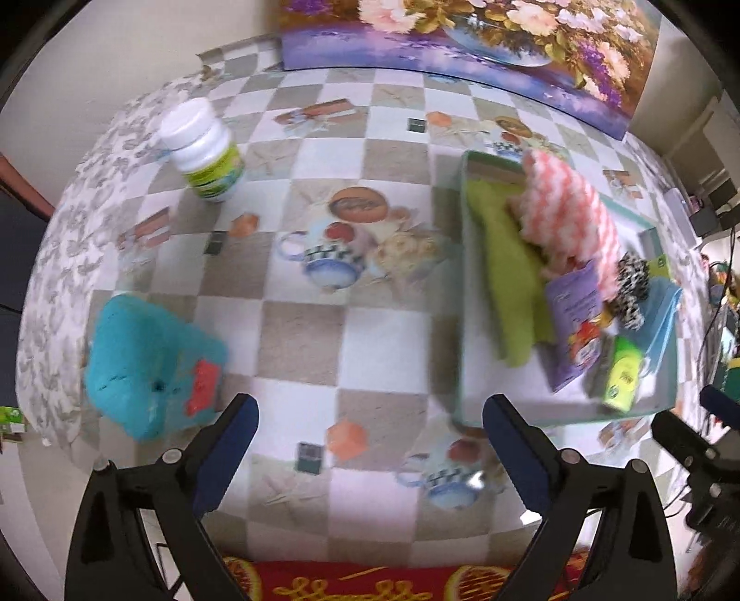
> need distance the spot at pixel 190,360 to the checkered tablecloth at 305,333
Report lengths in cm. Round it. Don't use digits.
Nine centimetres.
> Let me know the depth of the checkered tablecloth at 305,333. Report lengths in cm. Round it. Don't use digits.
Twenty-one centimetres.
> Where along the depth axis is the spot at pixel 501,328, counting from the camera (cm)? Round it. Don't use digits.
Twenty centimetres.
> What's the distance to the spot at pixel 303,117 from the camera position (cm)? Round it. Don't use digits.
Twenty-seven centimetres.
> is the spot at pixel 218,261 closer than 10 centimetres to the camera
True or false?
False.
